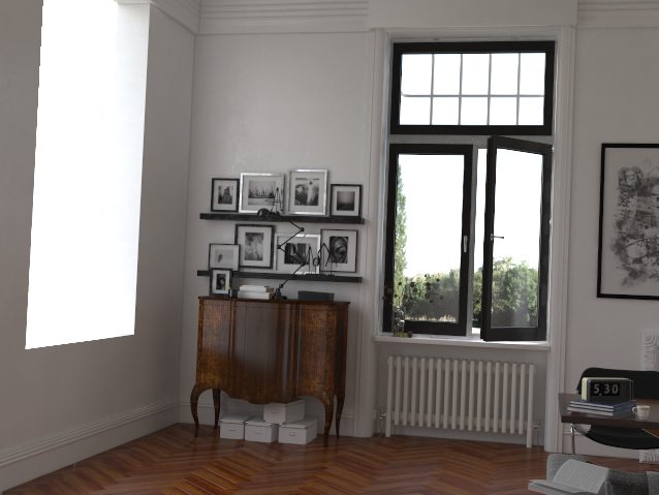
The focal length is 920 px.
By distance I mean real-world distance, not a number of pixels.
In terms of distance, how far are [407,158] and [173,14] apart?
2463mm

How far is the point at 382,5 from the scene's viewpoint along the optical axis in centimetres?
814

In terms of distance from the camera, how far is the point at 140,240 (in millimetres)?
7699

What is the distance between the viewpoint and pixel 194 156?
28.4ft

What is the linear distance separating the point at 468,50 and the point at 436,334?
2.62 metres

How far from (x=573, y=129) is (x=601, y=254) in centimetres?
110

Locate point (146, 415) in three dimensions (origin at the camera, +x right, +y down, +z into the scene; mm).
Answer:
(-1567, 1440, 7874)

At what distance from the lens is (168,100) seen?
26.8 ft

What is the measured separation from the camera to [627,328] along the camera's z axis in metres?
7.71

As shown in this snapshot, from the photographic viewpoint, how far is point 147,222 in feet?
25.6

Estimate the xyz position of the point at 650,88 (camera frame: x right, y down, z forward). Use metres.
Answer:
(2.73, -1.35, 7.73)

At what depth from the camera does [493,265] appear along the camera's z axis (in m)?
7.76

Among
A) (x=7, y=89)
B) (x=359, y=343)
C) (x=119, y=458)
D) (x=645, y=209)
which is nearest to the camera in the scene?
(x=7, y=89)

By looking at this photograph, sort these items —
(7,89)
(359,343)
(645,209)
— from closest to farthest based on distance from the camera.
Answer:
(7,89), (645,209), (359,343)

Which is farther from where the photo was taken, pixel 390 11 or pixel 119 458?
pixel 390 11

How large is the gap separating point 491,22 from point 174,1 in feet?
9.12

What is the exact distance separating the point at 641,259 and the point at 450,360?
1879 millimetres

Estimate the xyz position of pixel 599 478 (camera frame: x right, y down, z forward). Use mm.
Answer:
(1039, 889, 3507)

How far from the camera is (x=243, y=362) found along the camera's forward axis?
25.4 ft

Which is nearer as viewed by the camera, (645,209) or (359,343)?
(645,209)

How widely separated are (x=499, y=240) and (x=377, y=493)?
264 centimetres

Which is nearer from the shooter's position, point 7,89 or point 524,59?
point 7,89

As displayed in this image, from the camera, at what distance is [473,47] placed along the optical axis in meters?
8.35
